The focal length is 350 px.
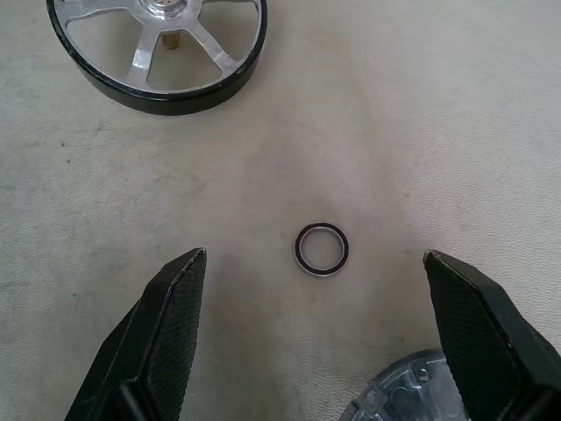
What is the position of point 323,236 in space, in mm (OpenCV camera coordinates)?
(18, 10, 125)

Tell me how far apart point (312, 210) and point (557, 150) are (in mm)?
107

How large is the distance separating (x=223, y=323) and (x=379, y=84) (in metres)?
0.12

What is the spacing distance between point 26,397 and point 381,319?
4.27 inches

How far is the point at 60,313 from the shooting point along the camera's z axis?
0.361ft

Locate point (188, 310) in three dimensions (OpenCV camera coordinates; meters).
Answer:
(-0.021, 0.024, 0.084)

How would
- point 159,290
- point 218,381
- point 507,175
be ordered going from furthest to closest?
point 507,175, point 218,381, point 159,290

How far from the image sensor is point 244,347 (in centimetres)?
10.9

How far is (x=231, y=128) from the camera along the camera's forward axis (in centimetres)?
14.1

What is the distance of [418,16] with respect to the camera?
170 millimetres

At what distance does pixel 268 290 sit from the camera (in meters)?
0.12

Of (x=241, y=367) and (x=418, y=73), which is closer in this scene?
(x=241, y=367)

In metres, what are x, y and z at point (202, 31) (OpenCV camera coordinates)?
(-0.028, -0.069, 0.134)

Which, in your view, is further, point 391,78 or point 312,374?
point 391,78

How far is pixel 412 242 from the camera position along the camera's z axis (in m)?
0.12

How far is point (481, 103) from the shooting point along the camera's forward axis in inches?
5.95

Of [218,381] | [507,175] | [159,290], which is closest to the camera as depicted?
[159,290]

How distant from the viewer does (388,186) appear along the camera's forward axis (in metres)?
0.13

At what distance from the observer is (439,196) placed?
0.434 ft

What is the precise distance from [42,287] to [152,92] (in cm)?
7.6

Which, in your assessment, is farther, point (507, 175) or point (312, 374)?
point (507, 175)

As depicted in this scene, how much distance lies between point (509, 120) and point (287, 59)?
0.10 m

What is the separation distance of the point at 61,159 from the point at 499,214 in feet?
0.55
